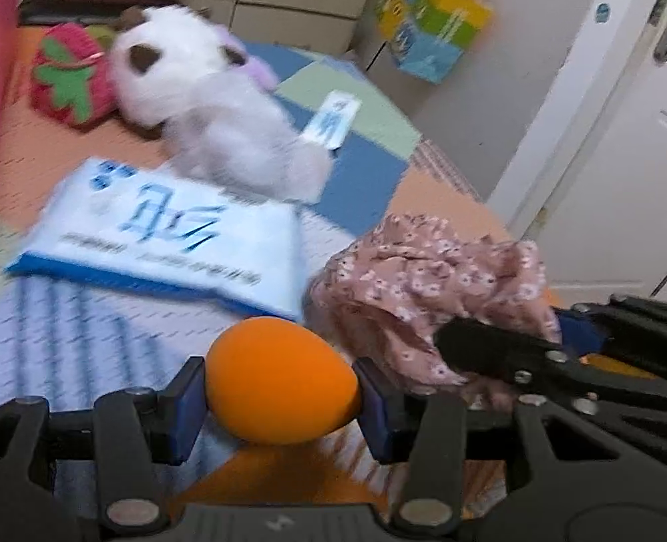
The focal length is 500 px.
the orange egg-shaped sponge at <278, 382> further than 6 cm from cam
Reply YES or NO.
YES
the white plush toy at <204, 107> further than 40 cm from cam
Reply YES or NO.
NO
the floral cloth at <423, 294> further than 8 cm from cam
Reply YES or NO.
YES
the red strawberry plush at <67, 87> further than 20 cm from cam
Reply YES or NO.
YES
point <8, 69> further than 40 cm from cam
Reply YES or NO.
NO
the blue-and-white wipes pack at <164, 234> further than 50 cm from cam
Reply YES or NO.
NO
